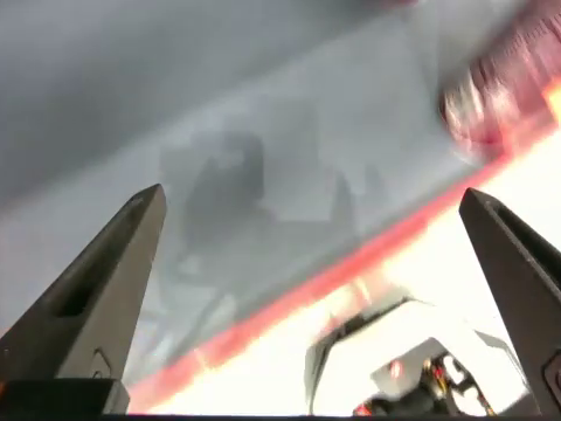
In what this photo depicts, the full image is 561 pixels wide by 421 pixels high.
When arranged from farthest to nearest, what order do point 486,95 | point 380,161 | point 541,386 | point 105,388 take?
1. point 380,161
2. point 486,95
3. point 541,386
4. point 105,388

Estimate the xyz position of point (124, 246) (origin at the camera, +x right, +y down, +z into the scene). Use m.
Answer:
(-0.038, 0.009, 0.094)

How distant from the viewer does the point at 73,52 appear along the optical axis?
281mm

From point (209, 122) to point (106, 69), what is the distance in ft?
0.283

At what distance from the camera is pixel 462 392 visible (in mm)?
921

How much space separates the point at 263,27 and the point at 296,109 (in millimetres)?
72

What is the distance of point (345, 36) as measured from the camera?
0.288m

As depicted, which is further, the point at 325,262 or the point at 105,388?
the point at 325,262

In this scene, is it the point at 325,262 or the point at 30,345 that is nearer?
the point at 30,345

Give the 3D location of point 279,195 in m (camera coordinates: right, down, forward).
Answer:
(0.000, -0.009, 0.254)

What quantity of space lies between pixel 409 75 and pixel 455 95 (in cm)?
4.4

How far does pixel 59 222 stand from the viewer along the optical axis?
0.247 meters

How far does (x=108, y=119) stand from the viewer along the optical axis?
26.7 cm

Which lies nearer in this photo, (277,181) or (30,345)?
(30,345)

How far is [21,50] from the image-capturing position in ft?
0.922

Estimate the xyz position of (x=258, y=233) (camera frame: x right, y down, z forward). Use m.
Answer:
(-0.014, 0.015, 0.247)

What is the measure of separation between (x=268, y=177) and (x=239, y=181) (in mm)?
20

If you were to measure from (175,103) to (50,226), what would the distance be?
115 mm

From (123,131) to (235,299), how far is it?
13.9 cm

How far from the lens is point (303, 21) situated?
29.1 centimetres

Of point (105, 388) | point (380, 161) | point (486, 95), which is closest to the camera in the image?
point (105, 388)

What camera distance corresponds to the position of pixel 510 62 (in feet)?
0.651

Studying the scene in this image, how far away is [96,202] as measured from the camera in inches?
9.89
